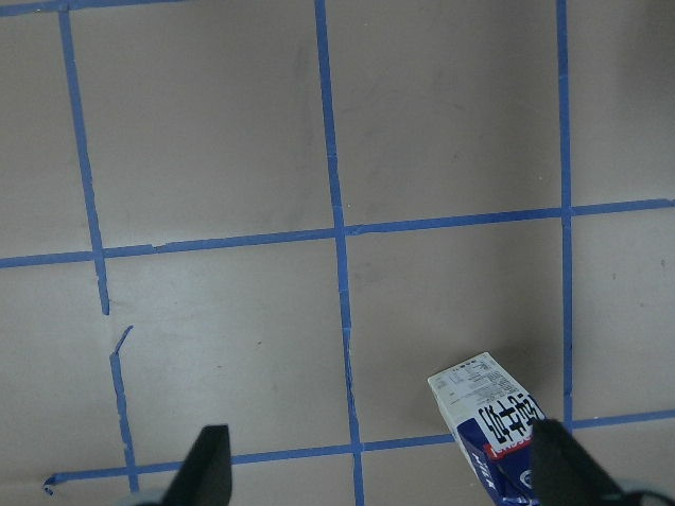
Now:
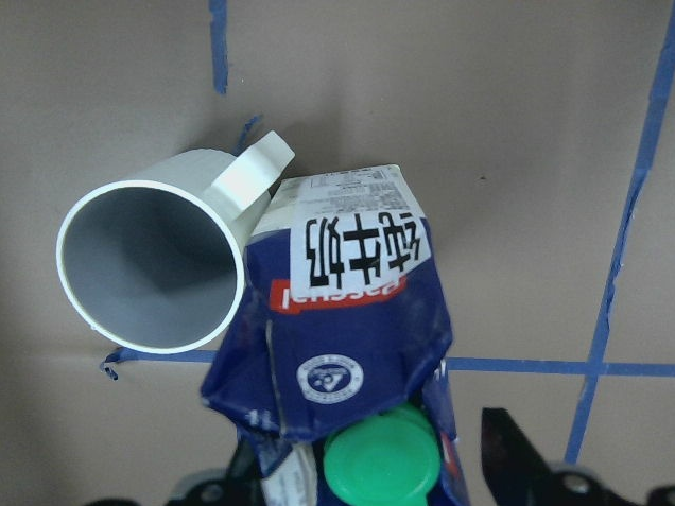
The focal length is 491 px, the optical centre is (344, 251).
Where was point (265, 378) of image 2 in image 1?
moved
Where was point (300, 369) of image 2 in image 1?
moved
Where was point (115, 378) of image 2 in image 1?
[50, 494]
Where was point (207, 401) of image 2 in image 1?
moved
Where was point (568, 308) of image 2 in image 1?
[329, 411]
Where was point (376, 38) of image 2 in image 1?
[187, 278]
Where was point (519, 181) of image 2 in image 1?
[281, 342]
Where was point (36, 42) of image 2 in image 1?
[3, 299]
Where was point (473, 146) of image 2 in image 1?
[251, 326]
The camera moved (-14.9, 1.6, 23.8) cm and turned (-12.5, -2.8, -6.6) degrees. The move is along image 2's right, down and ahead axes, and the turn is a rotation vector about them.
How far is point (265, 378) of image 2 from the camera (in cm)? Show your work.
Same point in image 1: it moved, so can't triangulate
Depth by eye ≈ 12.4 cm
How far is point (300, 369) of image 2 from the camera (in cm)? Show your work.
Same point in image 1: it moved, so can't triangulate
Depth by eye ≈ 12.8 cm
